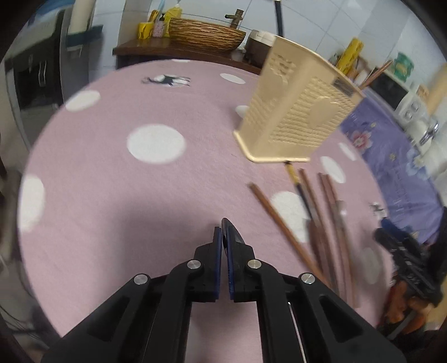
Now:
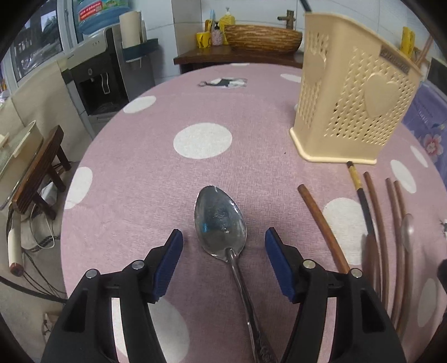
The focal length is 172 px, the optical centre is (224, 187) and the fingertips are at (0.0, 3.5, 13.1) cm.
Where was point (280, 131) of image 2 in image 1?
[225, 133]
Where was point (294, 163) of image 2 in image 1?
[241, 163]
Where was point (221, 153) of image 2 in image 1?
[176, 156]
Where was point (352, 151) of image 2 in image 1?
[290, 152]
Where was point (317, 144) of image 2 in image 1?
[262, 148]
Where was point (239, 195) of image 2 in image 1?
[199, 195]
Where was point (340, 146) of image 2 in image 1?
[281, 149]
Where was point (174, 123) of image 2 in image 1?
[123, 124]
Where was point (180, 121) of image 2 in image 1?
[129, 121]
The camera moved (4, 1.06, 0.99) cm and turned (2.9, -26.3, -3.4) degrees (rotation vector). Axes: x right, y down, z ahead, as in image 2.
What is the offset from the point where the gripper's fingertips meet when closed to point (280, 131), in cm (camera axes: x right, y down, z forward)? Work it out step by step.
Same point in image 1: (225, 133)
Lens distortion: too large to triangulate
Depth by eye ~ 20.7 cm
Right of the camera ~ 7.3 cm
Down from the camera ~ -7.3 cm
From the fingertips = (right, down, depth) - fingertips = (7.3, -7.3, 20.7) - (0.0, 3.5, 13.1) = (7.3, -10.8, 7.6) cm
Between the fingers? no
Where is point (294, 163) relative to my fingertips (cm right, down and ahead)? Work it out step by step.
Same point in image 1: (241, 163)
Lens distortion: too large to triangulate
Depth by eye ~ 17.3 cm
Right of the camera ~ 7.5 cm
Down from the camera ~ -2.6 cm
From the fingertips = (right, down, depth) - fingertips = (7.5, -2.6, 17.3) - (0.0, 3.5, 13.1) = (7.5, -6.1, 4.2) cm
Between the fingers? no
